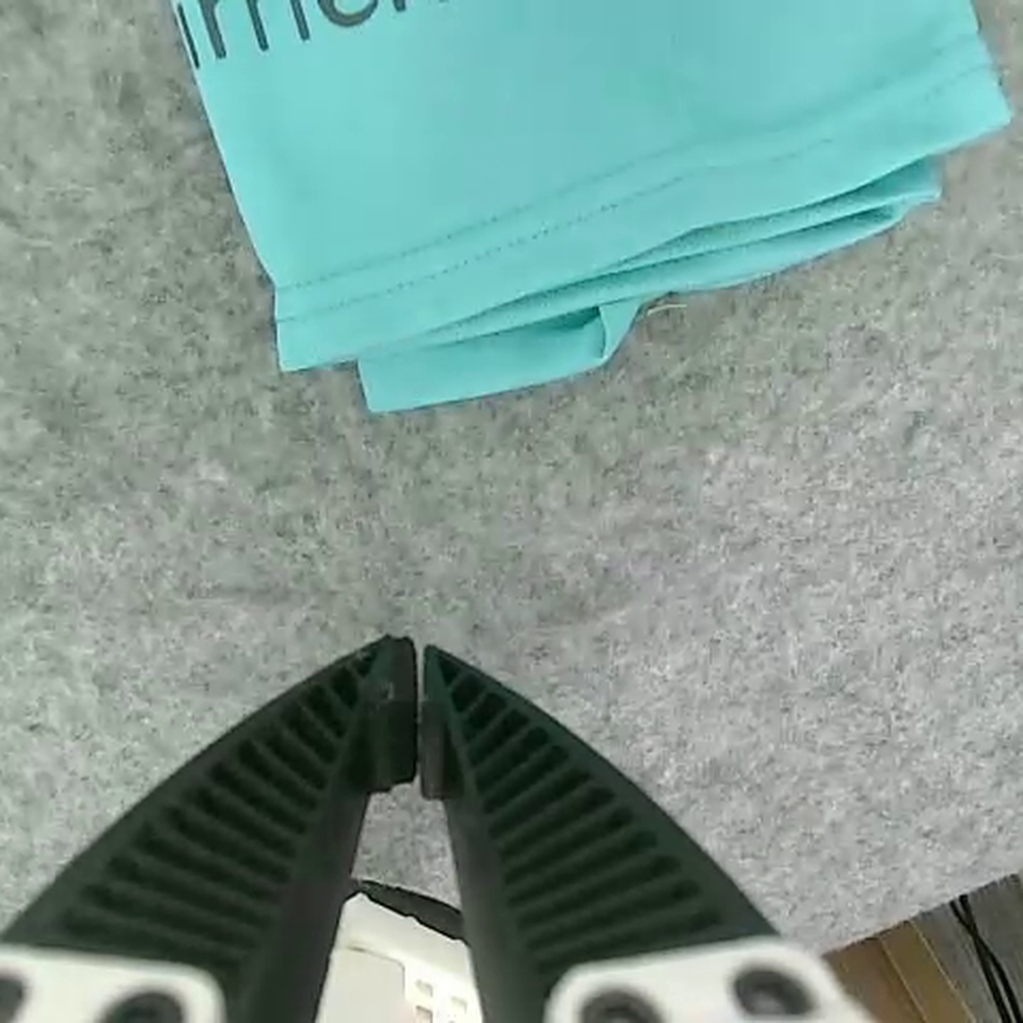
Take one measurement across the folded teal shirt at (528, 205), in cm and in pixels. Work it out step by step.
True span ≈ 13.8 cm
Opposite edges: (237, 205), (915, 205)
Span in pixels = 915 - 237 = 678 px
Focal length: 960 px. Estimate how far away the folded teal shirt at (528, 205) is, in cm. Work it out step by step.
Distance = focal length * true span / span in pixels = 960 * 13.8 / 678 = 19.5 cm
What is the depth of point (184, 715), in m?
0.26
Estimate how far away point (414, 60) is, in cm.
19.0
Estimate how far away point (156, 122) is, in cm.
21.1
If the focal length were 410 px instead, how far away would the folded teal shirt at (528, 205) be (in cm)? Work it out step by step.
Distance = focal length * true span / span in pixels = 410 * 13.8 / 678 = 8.3 cm
